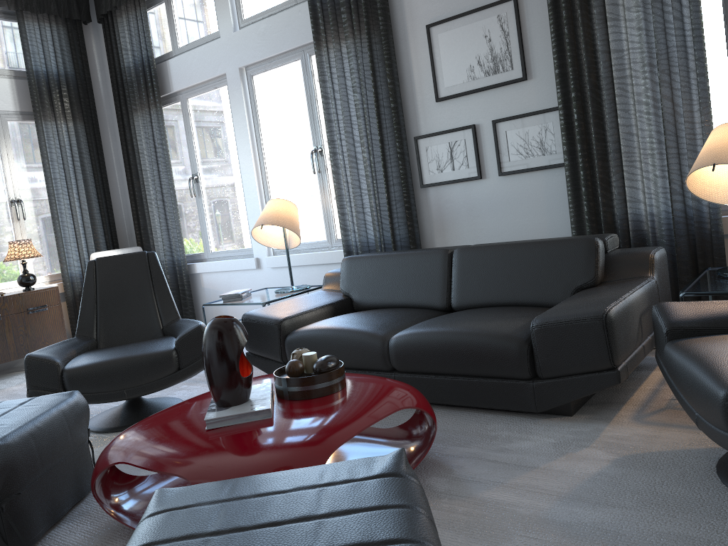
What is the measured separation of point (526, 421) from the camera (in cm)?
236

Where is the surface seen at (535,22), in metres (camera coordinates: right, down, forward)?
(0.94, -1.23, 3.44)

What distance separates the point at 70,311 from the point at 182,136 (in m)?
1.78

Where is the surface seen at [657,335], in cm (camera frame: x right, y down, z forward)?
(95, 28, 205)

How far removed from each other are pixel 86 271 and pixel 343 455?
6.56ft

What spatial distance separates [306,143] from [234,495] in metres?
3.62

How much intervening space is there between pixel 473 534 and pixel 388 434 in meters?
0.71

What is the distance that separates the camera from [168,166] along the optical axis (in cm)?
538

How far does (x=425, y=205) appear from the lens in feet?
13.2

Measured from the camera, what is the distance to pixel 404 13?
3.93m

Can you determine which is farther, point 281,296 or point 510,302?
point 281,296

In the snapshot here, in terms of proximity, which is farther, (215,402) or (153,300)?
(153,300)

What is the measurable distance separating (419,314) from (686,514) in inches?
62.9

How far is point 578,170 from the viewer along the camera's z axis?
3345 mm

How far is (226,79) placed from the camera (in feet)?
16.4

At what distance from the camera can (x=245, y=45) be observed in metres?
4.79

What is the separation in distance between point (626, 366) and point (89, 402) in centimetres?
229

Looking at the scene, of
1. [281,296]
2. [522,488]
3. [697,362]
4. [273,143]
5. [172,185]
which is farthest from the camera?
[172,185]

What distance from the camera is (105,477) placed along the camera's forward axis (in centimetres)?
209

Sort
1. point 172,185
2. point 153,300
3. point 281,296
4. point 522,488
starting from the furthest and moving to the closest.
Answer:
point 172,185, point 281,296, point 153,300, point 522,488

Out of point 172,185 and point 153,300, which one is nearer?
point 153,300

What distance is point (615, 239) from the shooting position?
2.91m

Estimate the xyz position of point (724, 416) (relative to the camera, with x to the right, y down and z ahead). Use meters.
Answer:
(0.85, 0.40, 1.49)
